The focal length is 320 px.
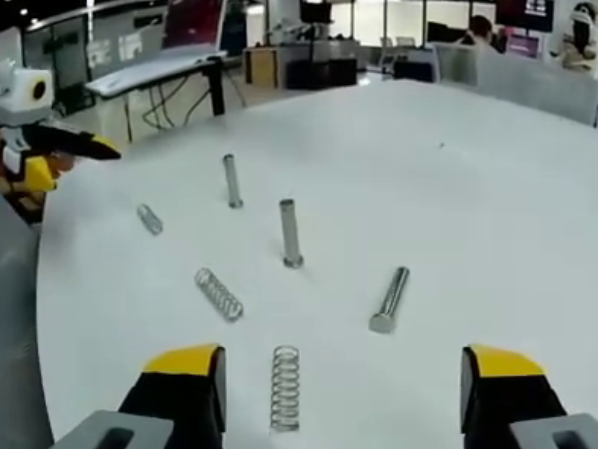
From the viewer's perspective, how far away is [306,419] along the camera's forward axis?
15.4 cm

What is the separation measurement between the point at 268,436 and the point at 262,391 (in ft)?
0.10

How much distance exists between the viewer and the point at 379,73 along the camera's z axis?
5258 mm

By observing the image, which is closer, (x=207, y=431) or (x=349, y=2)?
(x=207, y=431)

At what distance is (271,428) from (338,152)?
39.4 cm

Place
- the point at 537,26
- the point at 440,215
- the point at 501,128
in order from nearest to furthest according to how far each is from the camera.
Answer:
the point at 440,215, the point at 501,128, the point at 537,26

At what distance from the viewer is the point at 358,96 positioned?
0.83m

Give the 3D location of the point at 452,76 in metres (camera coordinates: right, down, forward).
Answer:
(1.130, -1.104, 2.030)

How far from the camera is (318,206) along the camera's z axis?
0.34m

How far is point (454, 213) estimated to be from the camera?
309 millimetres

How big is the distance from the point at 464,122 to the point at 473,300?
20.68 inches

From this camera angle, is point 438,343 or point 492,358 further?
point 438,343

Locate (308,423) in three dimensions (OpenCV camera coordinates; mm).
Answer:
(2, 108, 151)

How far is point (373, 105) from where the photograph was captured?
73.1cm

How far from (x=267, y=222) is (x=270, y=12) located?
641.4cm

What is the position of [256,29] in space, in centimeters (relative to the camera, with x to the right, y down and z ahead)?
(-91.7, -374.8, 541.6)

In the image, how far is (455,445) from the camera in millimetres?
126

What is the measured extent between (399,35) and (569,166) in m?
6.00

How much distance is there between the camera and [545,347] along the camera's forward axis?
160 millimetres

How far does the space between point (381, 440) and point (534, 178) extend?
41.0 centimetres

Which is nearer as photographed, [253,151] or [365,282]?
[365,282]

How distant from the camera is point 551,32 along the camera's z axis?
6.342 ft

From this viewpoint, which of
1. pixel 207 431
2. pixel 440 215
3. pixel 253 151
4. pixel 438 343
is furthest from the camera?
pixel 253 151
